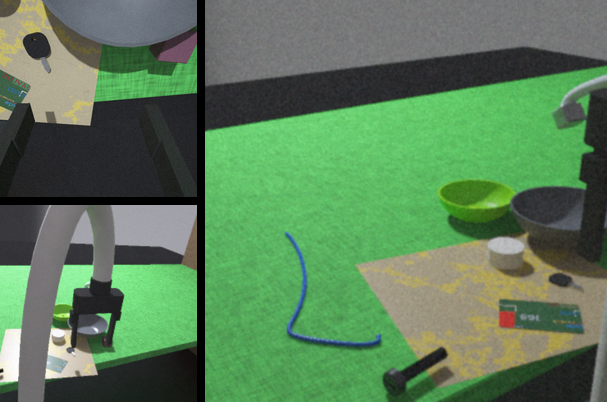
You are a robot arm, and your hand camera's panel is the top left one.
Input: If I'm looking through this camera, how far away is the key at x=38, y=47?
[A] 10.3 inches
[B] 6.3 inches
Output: [B] 6.3 inches
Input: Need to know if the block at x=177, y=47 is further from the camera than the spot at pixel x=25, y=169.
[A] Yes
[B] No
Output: [B] No
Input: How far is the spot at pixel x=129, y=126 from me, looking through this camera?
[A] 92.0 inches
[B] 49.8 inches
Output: [B] 49.8 inches
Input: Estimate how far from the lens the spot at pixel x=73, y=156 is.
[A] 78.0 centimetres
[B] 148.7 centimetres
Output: [B] 148.7 centimetres
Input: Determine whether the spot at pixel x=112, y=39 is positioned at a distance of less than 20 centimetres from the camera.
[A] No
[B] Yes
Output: [B] Yes
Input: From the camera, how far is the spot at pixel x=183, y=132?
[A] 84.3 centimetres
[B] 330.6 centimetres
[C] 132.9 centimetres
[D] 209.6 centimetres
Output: [C] 132.9 centimetres
